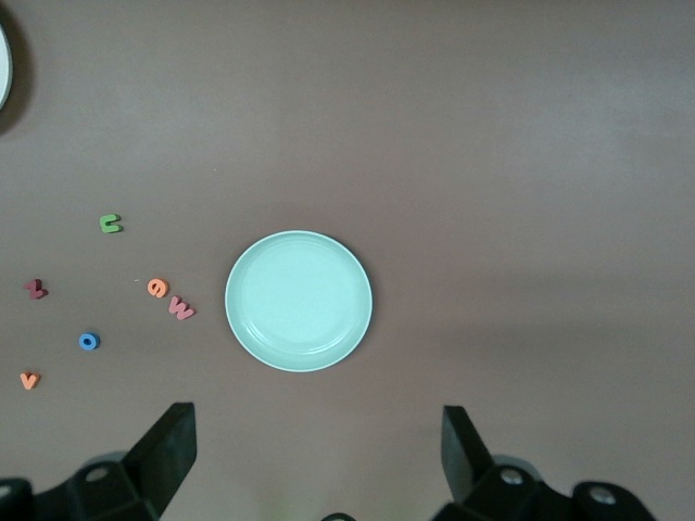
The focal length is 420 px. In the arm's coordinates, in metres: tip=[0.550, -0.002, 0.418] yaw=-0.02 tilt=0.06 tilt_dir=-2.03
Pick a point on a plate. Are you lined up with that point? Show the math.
Plate: at (298, 293)
Where the gripper would land: (346, 257)
Offset right in the picture ≈ -0.068 m
Offset up in the picture ≈ -0.053 m
Picture right, in the arm's axes = (cos(yaw), sin(yaw)) = (cos(-0.02), sin(-0.02)) = (1.000, -0.020)
Picture up, in the arm's axes = (-sin(yaw), cos(yaw)) = (0.020, 1.000)
Move = offset right × picture right + offset up × picture up = -0.068 × (1.000, -0.020) + (-0.053) × (0.020, 1.000) = (-0.069, -0.052) m
New position = tip + move = (0.550, -0.002) + (-0.069, -0.052) = (0.481, -0.054) m
Length of the move = √((-0.069)² + (-0.052)²) = 0.086 m
Lined up (within 0.02 m)? 0.086 ≥ 0.02, so no
